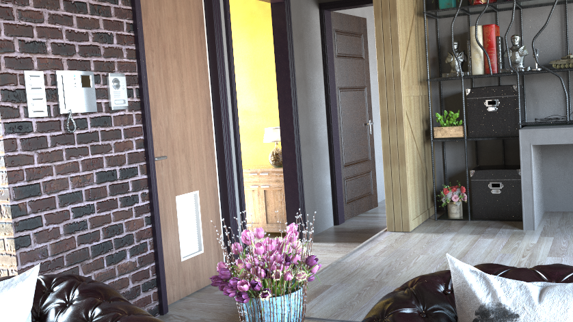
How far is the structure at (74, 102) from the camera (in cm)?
367.8
